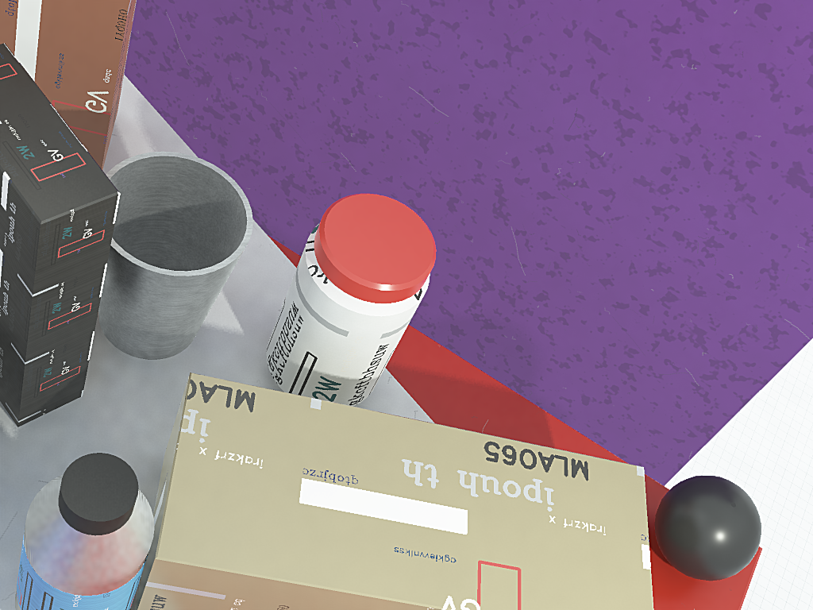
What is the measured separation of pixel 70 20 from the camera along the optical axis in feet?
2.069

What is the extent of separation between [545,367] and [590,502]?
513mm

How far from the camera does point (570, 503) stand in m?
0.601

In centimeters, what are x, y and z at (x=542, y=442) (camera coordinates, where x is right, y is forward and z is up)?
(7.8, 72.0, -7.9)

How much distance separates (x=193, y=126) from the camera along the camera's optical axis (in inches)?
44.23

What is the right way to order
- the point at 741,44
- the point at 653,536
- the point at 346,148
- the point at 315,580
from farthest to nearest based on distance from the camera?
the point at 346,148
the point at 741,44
the point at 653,536
the point at 315,580

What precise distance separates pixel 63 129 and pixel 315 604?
0.760ft

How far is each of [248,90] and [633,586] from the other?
61.7 cm

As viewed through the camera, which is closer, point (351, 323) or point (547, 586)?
point (547, 586)

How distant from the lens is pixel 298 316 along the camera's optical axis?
2.082 ft

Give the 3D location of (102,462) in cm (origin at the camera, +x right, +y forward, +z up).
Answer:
(-12.2, 50.2, -6.3)

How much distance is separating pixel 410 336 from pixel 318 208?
404mm

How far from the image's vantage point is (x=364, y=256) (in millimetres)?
602

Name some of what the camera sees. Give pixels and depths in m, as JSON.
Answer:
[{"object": "ball", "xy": [707, 527], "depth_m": 0.658}, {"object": "bottle", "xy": [86, 538], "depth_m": 0.500}]

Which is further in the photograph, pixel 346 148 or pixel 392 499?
pixel 346 148

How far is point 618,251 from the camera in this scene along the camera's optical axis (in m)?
0.987

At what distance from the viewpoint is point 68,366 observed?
0.611 meters

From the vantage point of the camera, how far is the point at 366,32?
96.1 centimetres
